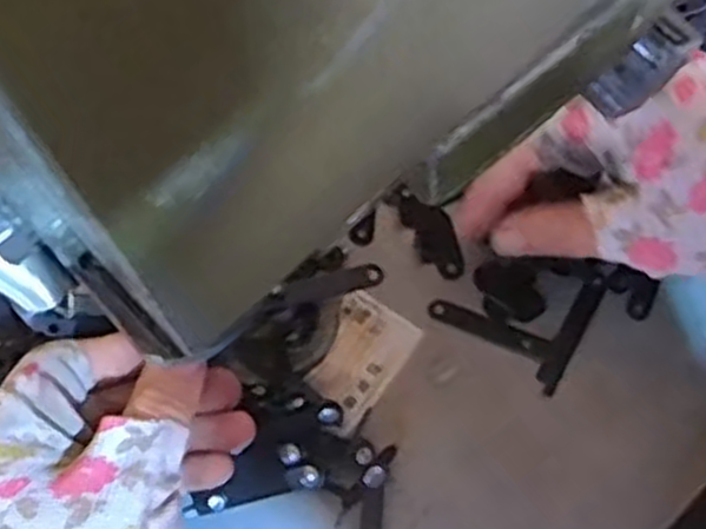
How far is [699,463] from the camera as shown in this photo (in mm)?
353

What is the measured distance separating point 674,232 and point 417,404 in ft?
0.394

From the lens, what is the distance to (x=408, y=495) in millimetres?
355

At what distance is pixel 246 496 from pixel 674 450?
16.0 centimetres

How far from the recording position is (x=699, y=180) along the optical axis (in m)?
0.285

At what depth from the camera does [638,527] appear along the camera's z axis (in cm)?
34.7

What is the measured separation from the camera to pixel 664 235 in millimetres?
296

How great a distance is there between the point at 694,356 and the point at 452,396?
0.097m

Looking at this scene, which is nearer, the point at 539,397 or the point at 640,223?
the point at 640,223

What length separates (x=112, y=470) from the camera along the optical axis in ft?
0.900

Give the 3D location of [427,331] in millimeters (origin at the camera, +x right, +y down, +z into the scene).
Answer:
(29, 26, 370)

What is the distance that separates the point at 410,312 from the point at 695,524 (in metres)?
0.327

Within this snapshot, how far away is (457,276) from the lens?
376 mm

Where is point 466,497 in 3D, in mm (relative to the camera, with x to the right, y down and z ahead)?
(42, 88, 355)

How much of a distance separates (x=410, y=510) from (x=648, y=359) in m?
0.109

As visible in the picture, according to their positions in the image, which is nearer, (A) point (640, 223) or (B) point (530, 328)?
(A) point (640, 223)

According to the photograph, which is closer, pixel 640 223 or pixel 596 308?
pixel 640 223

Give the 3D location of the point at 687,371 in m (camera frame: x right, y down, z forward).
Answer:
(0.130, 0.042, 0.367)

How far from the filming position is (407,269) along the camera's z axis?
37.7cm

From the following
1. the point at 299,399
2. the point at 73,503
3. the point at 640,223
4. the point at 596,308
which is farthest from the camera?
the point at 596,308

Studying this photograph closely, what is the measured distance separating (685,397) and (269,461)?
0.160 metres

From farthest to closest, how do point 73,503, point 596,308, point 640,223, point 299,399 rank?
point 596,308, point 299,399, point 640,223, point 73,503

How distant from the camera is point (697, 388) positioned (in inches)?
14.36
